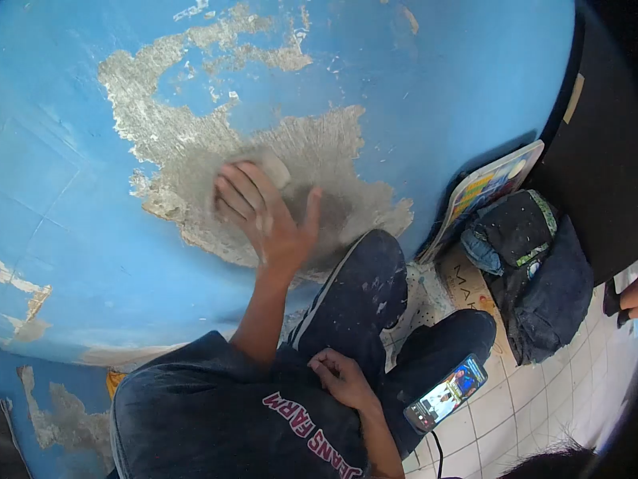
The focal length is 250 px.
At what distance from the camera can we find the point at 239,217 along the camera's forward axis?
1.015ft

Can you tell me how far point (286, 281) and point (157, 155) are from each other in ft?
0.766

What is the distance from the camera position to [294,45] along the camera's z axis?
0.154 m

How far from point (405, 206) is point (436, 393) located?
376 millimetres

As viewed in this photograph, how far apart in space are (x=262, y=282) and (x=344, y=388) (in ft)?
0.736

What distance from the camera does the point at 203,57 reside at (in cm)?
13.2

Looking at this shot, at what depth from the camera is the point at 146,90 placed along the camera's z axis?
12.9 centimetres

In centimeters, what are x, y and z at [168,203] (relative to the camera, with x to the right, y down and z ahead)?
(-17.3, -4.3, 24.5)

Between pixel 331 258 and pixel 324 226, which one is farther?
pixel 331 258

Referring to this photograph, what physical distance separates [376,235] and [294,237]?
0.237 m

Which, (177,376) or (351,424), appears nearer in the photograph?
(177,376)

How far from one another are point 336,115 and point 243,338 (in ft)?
1.152

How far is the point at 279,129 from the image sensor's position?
228 mm

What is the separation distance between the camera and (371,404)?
1.092 feet

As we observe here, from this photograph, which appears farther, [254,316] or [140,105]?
[254,316]

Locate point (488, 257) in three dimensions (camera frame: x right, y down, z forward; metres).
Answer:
(0.412, 0.041, 0.488)

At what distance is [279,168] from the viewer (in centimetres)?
26.6

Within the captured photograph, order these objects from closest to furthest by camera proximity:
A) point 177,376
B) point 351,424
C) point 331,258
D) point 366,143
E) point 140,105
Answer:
1. point 140,105
2. point 177,376
3. point 366,143
4. point 351,424
5. point 331,258

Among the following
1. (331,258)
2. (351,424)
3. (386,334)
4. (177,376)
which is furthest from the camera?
(386,334)

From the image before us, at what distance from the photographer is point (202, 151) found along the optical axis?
8.32 inches

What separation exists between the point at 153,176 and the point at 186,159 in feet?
0.136

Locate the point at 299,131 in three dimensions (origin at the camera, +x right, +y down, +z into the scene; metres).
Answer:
(-0.018, -0.113, 0.240)

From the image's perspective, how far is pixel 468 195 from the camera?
471mm
